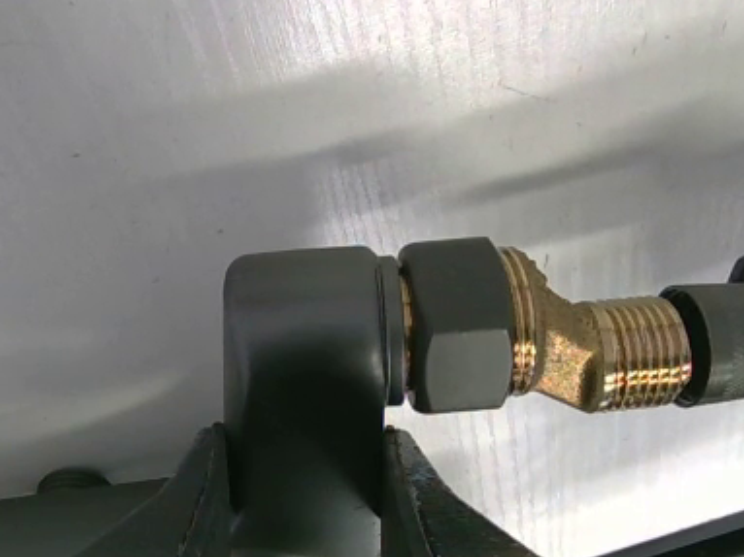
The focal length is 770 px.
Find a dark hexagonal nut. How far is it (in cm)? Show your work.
Location: (459, 282)
Edge pixels: (452, 239), (466, 408)
Size in pixels = √((466 - 452)² + (408 - 239)²) = 170 px
Real size ≈ 2.7 cm
Depth = focal length · real size / size in pixels = 770 · 2.7 / 170 = 12.2 cm
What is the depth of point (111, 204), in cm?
14.1
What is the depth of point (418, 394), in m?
0.119
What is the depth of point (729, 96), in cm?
15.0
